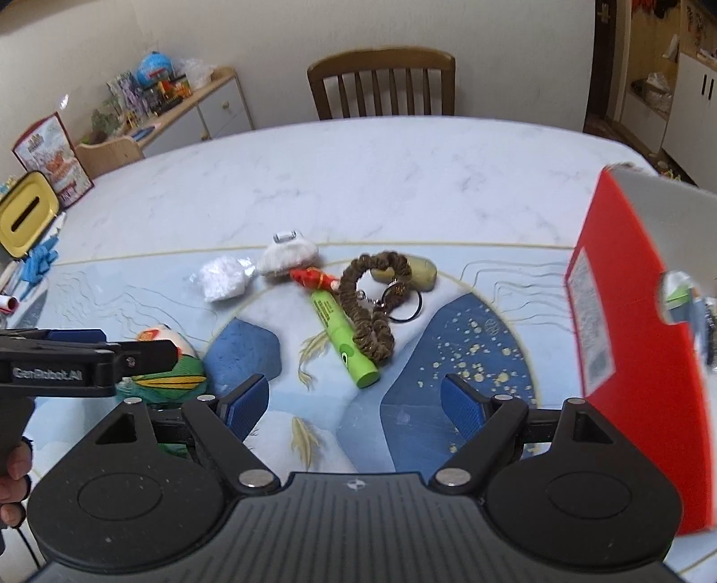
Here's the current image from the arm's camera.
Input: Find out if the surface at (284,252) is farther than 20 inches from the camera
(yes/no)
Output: no
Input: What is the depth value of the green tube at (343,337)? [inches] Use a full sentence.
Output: From where the picture was taken, the green tube at (343,337) is about 9 inches away.
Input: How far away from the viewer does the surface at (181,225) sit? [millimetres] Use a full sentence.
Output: The distance from the camera to the surface at (181,225) is 379 millimetres.
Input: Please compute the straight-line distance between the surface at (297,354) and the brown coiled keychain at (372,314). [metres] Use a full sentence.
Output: Measured point to point, the surface at (297,354) and the brown coiled keychain at (372,314) are 0.06 metres apart.
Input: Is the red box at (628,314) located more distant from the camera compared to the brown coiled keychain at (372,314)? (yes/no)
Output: no
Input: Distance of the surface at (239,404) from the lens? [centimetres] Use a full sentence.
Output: The surface at (239,404) appears at a camera distance of 10 centimetres.
